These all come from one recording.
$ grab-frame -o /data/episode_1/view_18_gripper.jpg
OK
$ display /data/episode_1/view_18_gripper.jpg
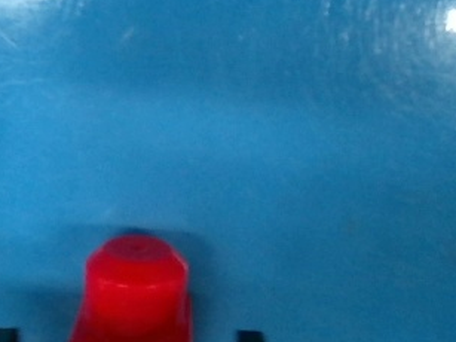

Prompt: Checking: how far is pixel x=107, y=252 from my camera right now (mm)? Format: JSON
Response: {"answer_mm": 147}

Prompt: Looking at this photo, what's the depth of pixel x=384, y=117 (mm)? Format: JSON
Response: {"answer_mm": 159}

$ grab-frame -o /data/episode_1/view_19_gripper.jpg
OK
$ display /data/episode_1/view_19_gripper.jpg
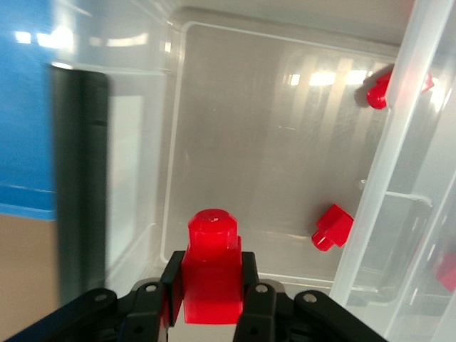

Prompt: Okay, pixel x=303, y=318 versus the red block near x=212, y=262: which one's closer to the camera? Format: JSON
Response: {"answer": "pixel x=303, y=318"}

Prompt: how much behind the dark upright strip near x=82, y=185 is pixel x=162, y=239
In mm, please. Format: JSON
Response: {"answer_mm": 210}

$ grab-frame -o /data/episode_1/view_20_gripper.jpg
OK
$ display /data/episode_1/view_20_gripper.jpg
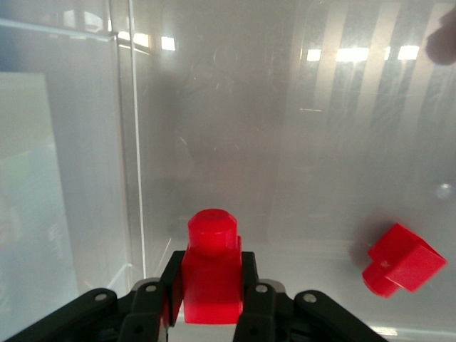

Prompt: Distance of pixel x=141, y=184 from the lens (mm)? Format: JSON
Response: {"answer_mm": 228}

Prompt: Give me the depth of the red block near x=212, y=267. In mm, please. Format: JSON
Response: {"answer_mm": 138}

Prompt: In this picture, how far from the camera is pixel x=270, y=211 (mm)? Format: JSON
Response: {"answer_mm": 233}

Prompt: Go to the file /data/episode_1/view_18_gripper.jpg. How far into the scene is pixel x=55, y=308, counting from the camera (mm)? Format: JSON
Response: {"answer_mm": 167}

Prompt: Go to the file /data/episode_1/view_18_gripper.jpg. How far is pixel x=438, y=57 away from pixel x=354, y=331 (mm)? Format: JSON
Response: {"answer_mm": 83}

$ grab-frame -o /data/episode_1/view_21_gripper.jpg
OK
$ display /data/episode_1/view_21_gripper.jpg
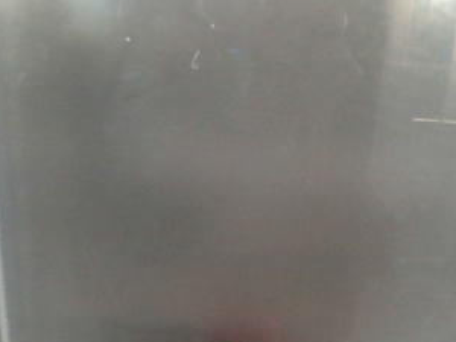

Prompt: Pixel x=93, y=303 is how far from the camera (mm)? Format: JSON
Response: {"answer_mm": 176}

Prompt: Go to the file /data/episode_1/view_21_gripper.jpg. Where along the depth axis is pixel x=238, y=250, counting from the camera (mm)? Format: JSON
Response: {"answer_mm": 170}

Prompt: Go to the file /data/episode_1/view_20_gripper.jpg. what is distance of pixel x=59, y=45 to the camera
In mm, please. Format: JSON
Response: {"answer_mm": 192}

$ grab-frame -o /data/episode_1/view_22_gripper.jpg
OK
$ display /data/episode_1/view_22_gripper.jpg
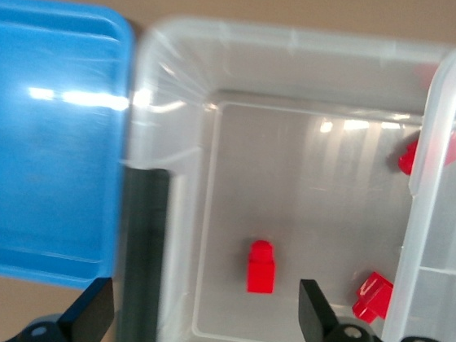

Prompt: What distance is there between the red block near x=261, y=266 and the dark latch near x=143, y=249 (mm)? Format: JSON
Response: {"answer_mm": 178}

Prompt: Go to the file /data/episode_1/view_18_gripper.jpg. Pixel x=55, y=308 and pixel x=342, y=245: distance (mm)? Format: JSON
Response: {"answer_mm": 85}

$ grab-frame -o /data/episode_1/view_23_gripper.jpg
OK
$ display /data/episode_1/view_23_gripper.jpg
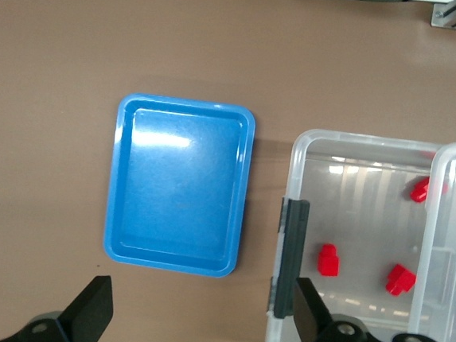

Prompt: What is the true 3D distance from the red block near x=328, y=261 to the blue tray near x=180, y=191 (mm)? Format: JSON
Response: {"answer_mm": 316}

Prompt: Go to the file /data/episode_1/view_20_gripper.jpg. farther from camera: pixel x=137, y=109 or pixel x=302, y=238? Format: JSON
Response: {"answer": "pixel x=302, y=238"}

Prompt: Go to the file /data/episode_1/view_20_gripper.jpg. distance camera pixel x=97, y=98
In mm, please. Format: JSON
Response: {"answer_mm": 205}

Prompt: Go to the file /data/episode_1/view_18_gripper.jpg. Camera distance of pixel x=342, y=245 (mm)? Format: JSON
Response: {"answer_mm": 169}

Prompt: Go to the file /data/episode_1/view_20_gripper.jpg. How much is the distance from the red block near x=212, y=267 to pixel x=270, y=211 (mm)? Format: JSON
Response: {"answer_mm": 105}

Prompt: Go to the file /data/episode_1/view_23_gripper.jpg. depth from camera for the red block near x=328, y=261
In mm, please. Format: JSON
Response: {"answer_mm": 577}

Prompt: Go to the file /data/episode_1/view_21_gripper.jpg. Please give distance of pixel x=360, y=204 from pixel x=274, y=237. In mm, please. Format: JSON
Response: {"answer_mm": 26}

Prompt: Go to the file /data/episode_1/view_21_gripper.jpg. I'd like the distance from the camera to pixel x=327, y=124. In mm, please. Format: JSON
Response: {"answer_mm": 160}

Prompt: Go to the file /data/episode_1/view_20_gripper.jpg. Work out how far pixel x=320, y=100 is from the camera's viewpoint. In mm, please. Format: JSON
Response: {"answer_mm": 200}

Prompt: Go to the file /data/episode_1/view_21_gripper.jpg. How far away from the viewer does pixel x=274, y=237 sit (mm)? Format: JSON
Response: {"answer_mm": 168}

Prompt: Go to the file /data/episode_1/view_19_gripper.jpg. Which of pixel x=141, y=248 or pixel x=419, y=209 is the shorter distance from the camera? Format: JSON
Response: {"answer": "pixel x=419, y=209"}

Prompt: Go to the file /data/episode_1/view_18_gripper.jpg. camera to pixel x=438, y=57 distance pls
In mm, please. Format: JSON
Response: {"answer_mm": 155}

